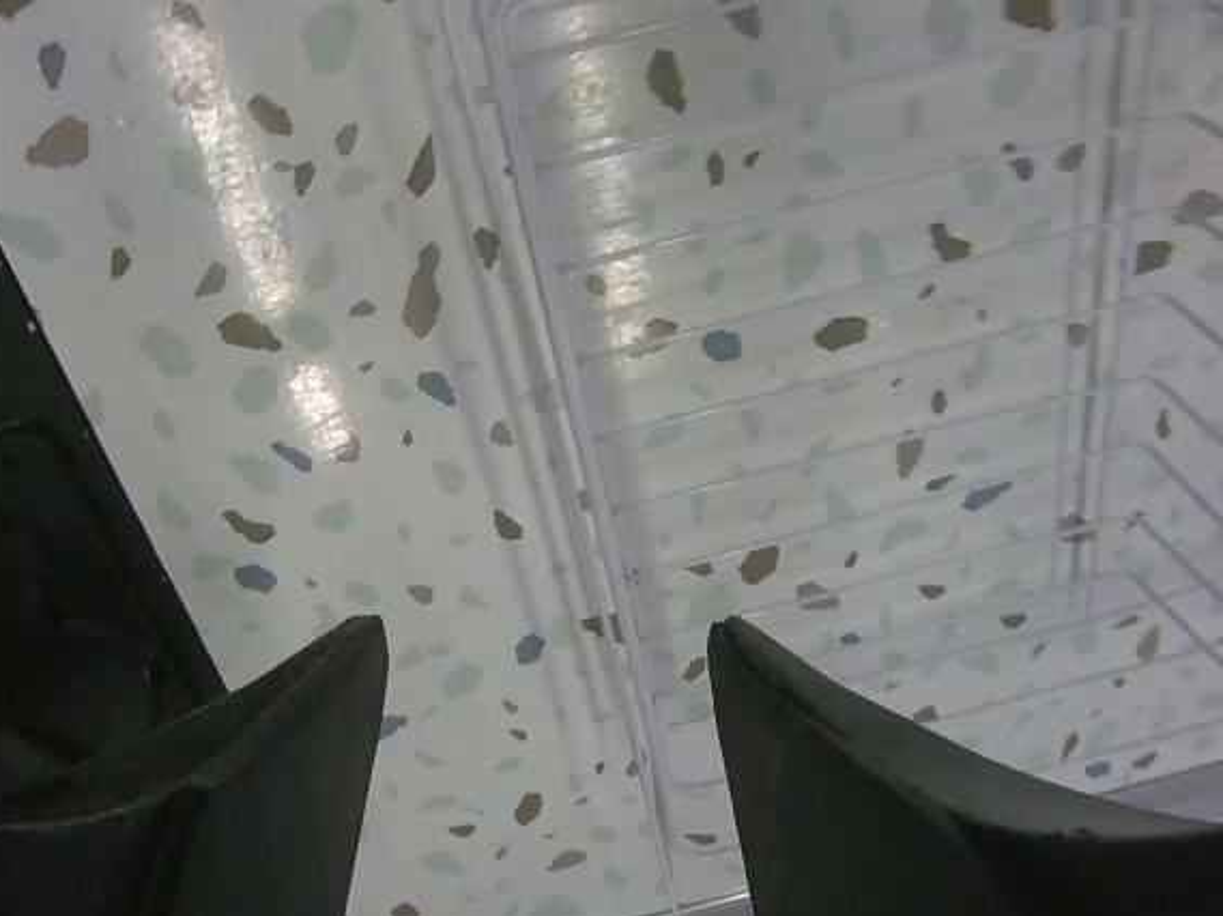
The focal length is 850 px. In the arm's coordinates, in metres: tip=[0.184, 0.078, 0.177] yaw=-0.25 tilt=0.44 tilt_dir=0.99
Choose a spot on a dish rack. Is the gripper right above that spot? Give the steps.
Dish rack: pixel (867, 295)
Spot straight below the gripper: (476, 366)
Gap right in the image ~ 0.142 m
Gap up in the image ~ 0.021 m
Image right, in the arm's axes = (cos(yaw), sin(yaw)) = (cos(-0.25), sin(-0.25)) = (0.969, -0.247)
Image up, in the arm's axes = (-sin(yaw), cos(yaw)) = (0.247, 0.969)
Move = gap right * image right + gap up * image up = 0.142 * (0.969, -0.247) + 0.021 * (0.247, 0.969) = (0.143, -0.015) m
New position = tip + move = (0.184, 0.078) + (0.143, -0.015) = (0.327, 0.063) m
Distance to move = sqrt(0.143**2 + (-0.015)**2) = 0.144 m
Lined up (within 0.02 m)? 0.144 >= 0.02, so no
